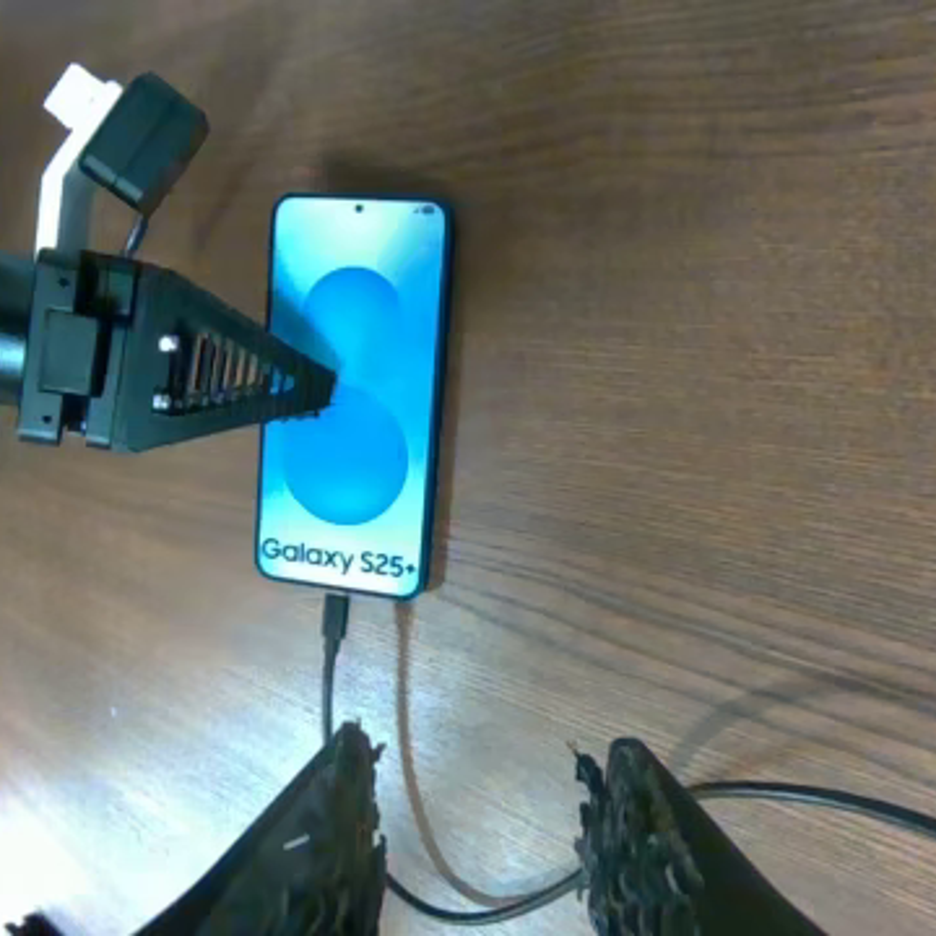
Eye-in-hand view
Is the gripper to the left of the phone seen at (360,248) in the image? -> no
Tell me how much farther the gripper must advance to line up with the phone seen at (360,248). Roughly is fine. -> 27 centimeters
